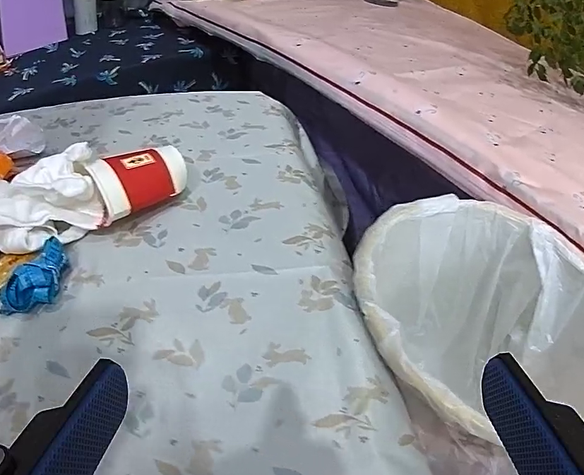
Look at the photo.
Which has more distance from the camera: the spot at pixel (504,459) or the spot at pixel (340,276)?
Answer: the spot at pixel (340,276)
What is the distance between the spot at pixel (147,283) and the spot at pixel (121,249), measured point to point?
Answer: around 4.7 centimetres
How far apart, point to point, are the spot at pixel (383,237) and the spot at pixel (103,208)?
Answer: around 23.0 centimetres
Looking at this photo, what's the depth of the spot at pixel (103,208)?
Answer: around 33.2 centimetres
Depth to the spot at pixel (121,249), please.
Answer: around 33.4 centimetres
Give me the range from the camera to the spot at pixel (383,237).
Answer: around 35.6 centimetres
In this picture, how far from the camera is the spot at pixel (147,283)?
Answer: around 30.9 centimetres
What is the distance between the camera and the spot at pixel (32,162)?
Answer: around 42.6 centimetres
